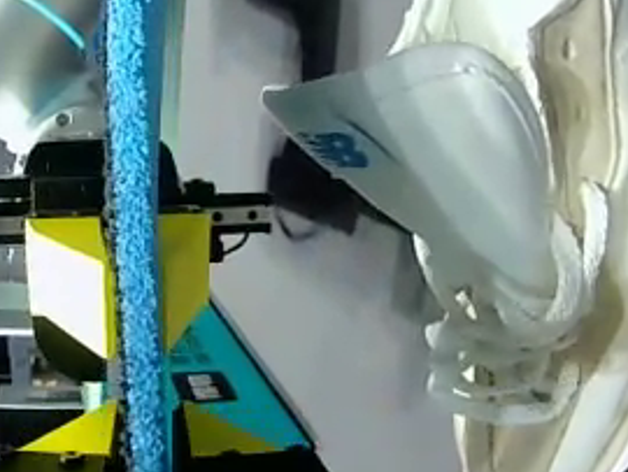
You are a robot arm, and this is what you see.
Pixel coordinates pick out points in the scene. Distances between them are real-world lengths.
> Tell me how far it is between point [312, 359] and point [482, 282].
About 12 inches, straight-line.
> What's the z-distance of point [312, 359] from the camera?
17 inches or so.
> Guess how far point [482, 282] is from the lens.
Approximately 5 inches.
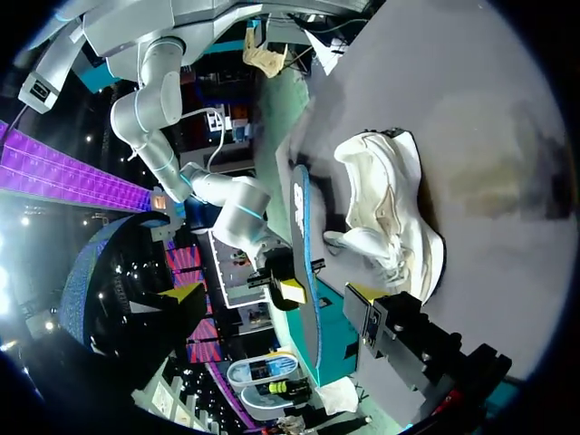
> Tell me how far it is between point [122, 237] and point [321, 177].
About 246 inches, straight-line.
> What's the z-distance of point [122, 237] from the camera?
168 inches or so.
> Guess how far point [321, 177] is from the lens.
Approximately 22 inches.
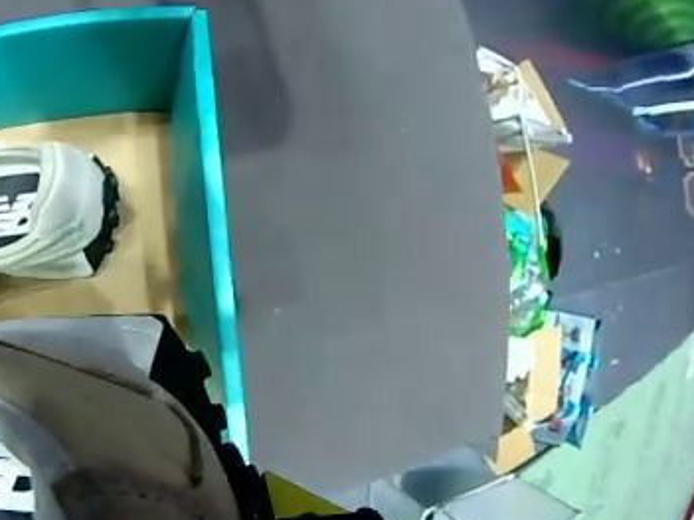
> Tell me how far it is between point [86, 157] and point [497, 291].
About 17 inches, straight-line.
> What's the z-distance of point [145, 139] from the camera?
11 inches or so.
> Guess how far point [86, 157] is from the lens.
Approximately 7 inches.
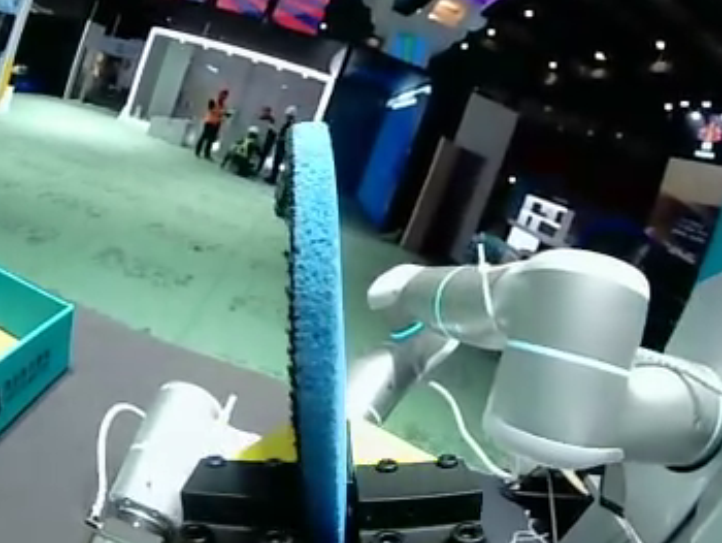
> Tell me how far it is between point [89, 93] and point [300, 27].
About 152 inches, straight-line.
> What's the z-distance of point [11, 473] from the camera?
17 inches or so.
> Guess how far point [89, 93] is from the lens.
Approximately 241 inches.
